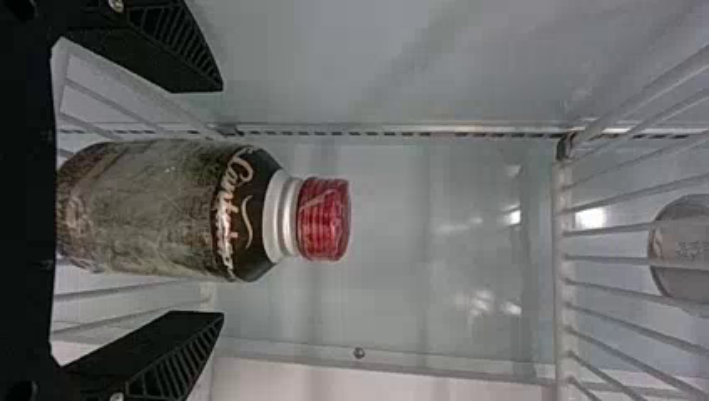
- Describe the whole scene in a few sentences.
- A dark bottle with a red cap and pale script lettering appears sideways on the left, near the two black fingers of a gripper. Around it are white wire racks and pale, shiny walls, like the inside of a refrigerator or display cooler. Part of a round metallic-looking object, perhaps the end of a can, is visible behind the wire rack on the right.
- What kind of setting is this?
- A white, wire-racked interior, like a fridge
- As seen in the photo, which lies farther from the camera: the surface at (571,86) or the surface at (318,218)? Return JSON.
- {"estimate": "surface at (571,86)"}
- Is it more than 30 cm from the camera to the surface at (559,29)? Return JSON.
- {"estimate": false}
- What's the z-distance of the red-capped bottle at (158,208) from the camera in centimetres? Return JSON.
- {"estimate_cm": 14.7}
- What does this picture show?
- A gripper's camera view of a dark bottle with a red cap among white wire racks in what looks like a refrigerator or cooler.
